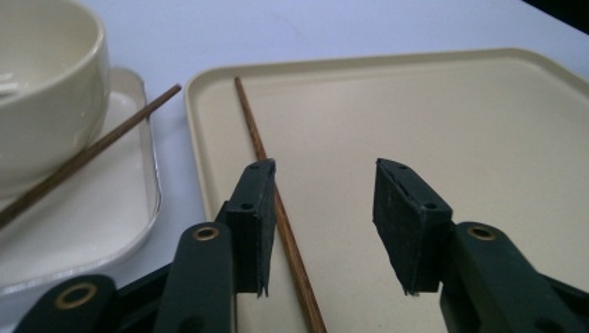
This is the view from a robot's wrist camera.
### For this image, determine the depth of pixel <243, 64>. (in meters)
The camera is 0.241 meters from pixel <243, 64>.

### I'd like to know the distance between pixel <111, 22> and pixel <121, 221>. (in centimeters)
I get 22.9 centimeters.

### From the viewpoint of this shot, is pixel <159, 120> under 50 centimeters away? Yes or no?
yes

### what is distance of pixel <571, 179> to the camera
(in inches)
About 8.5 inches.

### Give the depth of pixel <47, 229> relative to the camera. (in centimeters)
Estimated at 14.2 centimeters.

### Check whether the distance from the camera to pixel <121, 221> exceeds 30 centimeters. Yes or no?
no

